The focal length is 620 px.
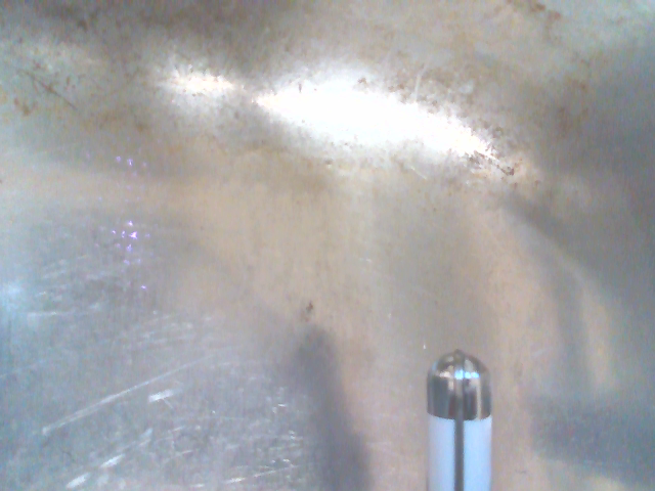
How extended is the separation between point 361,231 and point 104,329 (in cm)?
7.4

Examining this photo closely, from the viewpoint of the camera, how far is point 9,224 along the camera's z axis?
5.66 inches

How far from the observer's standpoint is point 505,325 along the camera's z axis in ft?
0.63

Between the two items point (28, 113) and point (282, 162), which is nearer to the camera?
point (28, 113)

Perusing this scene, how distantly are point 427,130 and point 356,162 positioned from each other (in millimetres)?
22

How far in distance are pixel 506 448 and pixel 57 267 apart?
0.454 ft

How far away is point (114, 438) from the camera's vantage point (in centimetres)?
15.1

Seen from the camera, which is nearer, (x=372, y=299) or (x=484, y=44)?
(x=484, y=44)

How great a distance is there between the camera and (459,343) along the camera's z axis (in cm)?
18.7

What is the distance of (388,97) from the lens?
167 mm

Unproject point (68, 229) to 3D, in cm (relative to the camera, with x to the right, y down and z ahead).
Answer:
(-6.1, -0.2, 14.7)

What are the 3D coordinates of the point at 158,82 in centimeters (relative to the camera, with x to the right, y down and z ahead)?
(-4.1, -3.8, 15.0)

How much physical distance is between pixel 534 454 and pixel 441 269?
0.212 ft

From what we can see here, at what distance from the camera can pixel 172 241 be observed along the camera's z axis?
0.519 feet

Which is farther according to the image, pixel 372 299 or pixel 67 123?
pixel 372 299

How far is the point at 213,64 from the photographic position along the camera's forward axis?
0.499 feet

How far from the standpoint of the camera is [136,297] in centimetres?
15.3
